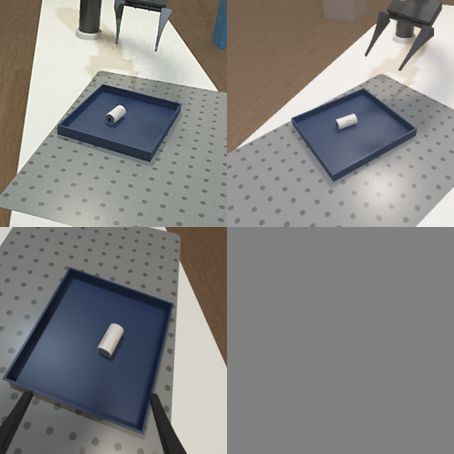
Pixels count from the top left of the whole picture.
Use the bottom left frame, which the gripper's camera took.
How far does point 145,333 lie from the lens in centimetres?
32.0

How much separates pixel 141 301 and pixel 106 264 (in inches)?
4.50

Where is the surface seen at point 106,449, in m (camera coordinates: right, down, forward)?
(-0.010, 0.152, 0.241)

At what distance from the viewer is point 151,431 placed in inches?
10.22

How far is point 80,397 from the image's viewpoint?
0.851 feet

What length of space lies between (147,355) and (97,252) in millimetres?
255

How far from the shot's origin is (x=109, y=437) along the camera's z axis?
247mm

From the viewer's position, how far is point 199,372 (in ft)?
1.014

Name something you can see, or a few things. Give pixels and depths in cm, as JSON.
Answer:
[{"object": "battery", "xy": [110, 339], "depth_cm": 27.5}, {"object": "tray", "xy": [75, 356], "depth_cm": 28.3}]

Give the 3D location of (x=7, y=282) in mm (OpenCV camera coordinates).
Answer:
(-203, -111, 322)

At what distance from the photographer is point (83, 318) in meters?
0.313

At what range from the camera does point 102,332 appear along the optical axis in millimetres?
307

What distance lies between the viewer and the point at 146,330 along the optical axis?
1.056ft

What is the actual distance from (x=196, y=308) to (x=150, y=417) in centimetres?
23.7

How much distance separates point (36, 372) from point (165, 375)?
210 millimetres
